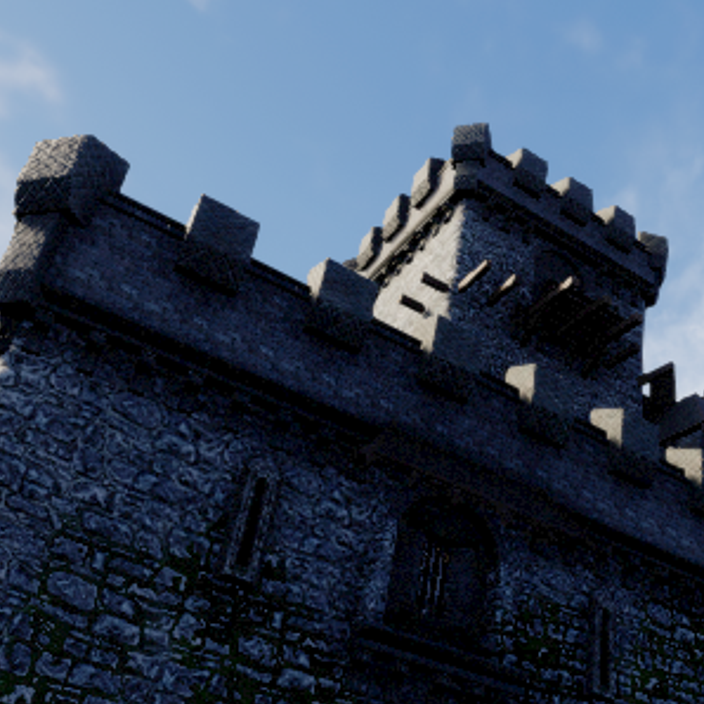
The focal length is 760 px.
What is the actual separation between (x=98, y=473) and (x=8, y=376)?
2.40 m

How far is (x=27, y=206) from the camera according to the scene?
15587mm

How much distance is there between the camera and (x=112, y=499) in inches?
540

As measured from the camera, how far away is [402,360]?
18.0 meters

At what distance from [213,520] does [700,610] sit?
1371 cm

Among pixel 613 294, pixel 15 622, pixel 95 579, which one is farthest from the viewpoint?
pixel 613 294

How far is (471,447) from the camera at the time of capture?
17.8 metres

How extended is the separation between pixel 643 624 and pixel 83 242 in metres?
15.9

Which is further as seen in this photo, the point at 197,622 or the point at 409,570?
the point at 409,570

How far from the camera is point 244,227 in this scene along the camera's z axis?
16931 mm

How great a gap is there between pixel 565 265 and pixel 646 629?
18.2 meters

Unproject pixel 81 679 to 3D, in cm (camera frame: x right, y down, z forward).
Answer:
(-456, 549, 1204)

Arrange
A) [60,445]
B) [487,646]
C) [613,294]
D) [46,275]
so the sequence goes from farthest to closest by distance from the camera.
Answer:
[613,294] > [487,646] > [46,275] > [60,445]

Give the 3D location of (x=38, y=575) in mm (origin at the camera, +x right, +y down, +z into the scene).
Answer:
(-5356, 3824, 12530)

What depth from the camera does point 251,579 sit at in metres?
14.1

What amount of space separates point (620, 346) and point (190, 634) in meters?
24.3

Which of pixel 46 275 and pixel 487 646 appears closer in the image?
pixel 46 275

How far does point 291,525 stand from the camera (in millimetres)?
15149

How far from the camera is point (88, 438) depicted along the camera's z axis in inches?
554

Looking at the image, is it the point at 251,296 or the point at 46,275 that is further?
the point at 251,296

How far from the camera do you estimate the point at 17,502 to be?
13.0 metres

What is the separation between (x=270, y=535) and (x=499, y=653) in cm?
580

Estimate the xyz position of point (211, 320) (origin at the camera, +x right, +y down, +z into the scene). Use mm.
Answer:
(-2924, -584, 16071)
